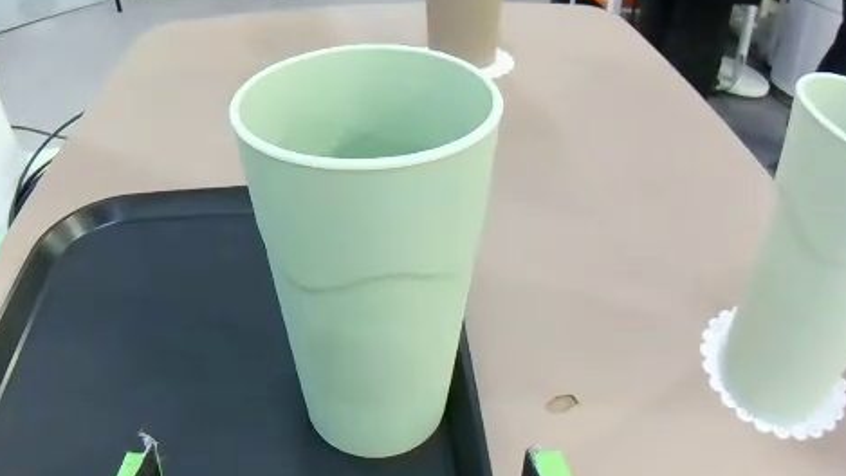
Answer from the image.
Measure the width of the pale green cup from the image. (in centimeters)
7.4cm.

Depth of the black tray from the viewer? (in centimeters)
33.1cm.

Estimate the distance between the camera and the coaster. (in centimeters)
27.3cm.

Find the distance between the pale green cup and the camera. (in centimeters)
18.7cm.

